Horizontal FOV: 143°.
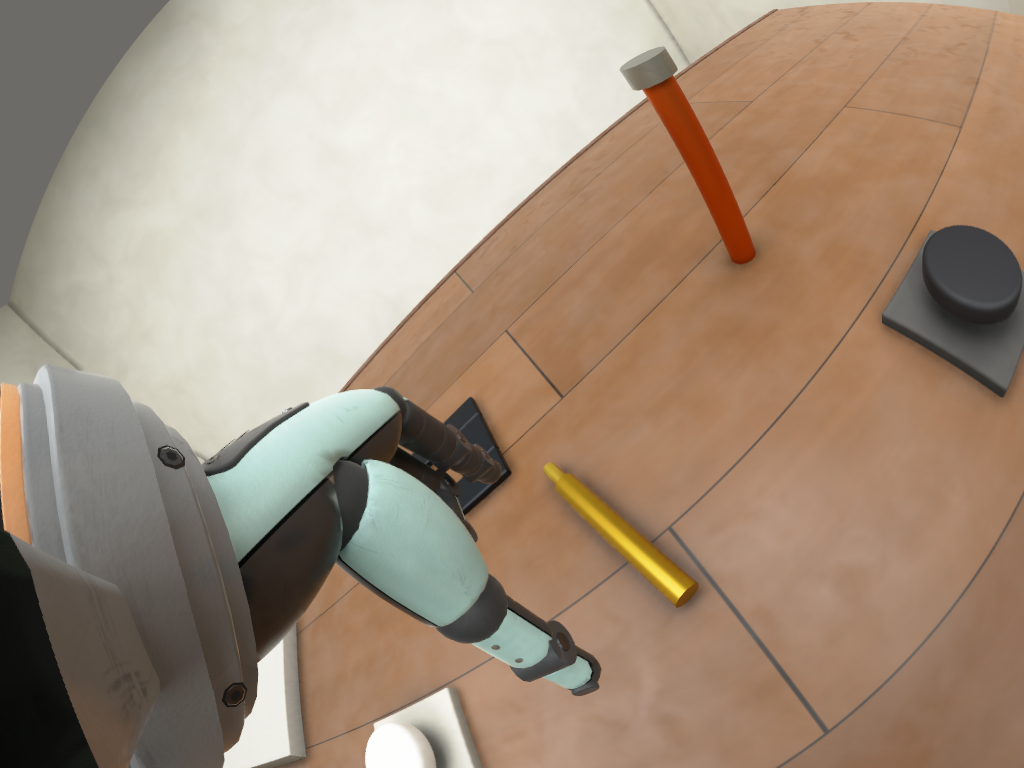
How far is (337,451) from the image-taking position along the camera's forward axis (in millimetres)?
75

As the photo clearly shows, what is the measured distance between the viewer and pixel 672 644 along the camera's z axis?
0.163 metres

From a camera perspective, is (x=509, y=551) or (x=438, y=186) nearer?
(x=509, y=551)

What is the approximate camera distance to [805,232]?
0.238m

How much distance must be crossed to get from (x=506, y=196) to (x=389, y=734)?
281.0 centimetres

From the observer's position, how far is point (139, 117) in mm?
1408

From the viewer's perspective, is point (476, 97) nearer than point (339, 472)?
No

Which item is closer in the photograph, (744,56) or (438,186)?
(744,56)

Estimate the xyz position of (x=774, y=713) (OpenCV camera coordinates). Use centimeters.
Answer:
(11.4, 14.3, 11.1)

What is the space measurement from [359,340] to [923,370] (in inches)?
114.13

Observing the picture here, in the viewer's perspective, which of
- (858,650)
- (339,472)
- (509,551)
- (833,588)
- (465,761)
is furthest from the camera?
(509,551)

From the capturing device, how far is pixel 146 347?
211.9cm

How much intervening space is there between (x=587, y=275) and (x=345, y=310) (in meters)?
2.530

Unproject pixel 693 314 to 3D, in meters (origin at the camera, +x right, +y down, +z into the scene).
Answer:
(0.131, -0.050, 0.275)

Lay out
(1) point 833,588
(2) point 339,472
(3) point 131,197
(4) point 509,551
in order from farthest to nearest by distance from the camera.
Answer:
(3) point 131,197 > (4) point 509,551 > (1) point 833,588 > (2) point 339,472

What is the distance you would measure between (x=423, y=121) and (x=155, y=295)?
7.010ft

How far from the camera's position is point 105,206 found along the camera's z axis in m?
1.563

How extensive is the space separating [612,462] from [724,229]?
18.1cm

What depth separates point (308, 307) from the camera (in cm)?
248.2

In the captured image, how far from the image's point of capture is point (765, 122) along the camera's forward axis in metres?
0.338

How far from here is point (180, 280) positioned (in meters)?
2.041

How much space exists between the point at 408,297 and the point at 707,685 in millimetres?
2778

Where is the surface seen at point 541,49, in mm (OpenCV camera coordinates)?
(196, -2224, 2097)
